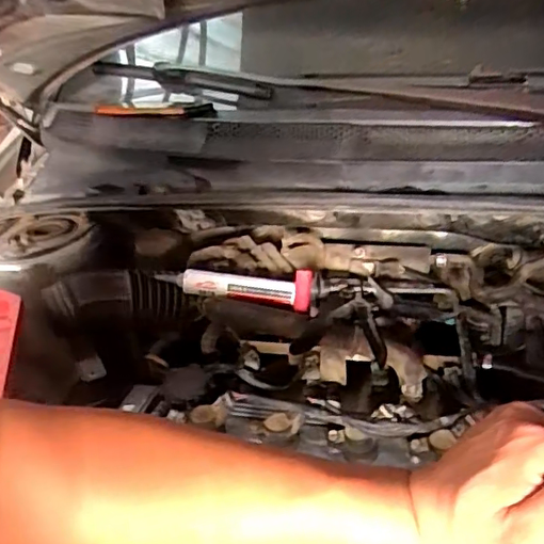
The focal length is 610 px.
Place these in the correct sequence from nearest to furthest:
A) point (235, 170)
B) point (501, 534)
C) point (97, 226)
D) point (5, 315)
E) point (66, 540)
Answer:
point (501, 534)
point (66, 540)
point (5, 315)
point (235, 170)
point (97, 226)

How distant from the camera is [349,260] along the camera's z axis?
2.747 ft

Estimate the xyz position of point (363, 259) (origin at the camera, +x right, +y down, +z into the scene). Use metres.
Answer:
(0.124, -0.016, 0.831)

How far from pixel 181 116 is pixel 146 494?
24.07 inches

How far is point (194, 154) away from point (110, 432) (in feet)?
1.721

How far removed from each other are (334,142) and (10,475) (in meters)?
0.545

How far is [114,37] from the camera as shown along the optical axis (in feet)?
2.631

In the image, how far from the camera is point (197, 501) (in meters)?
0.334

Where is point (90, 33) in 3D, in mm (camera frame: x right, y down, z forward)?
(-219, -287, 790)

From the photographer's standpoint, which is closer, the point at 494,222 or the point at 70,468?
the point at 70,468

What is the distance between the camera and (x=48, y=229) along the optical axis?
924 mm

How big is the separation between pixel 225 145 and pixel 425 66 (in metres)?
0.292

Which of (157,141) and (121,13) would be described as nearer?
(121,13)

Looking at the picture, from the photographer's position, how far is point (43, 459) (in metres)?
0.320

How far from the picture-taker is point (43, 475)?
1.039ft

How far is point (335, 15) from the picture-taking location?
0.818m

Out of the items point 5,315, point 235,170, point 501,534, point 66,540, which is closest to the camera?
point 501,534

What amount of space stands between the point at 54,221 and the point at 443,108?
0.568m

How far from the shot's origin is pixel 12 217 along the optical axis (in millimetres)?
901

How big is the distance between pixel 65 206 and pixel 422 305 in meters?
0.495

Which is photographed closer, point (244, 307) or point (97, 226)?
point (244, 307)

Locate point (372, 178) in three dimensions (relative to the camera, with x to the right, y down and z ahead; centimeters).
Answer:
(11.9, -10.9, 72.7)

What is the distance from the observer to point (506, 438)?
310 mm
